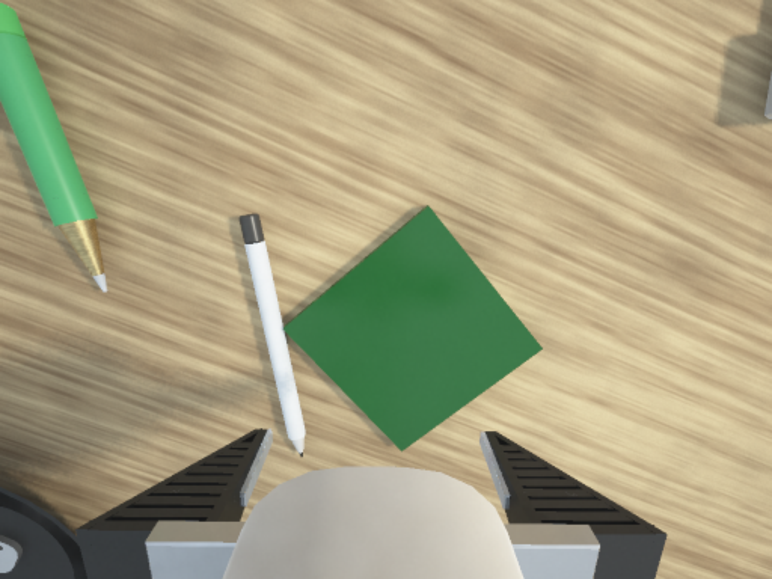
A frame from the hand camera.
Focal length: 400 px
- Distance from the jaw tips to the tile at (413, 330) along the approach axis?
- 3.2 inches
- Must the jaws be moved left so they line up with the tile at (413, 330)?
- no
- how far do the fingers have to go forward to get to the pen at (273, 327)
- 3.1 inches
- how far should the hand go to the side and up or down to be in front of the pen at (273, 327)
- left 2.1 inches / up 0.3 inches
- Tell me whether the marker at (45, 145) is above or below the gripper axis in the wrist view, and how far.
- up 3.7 inches
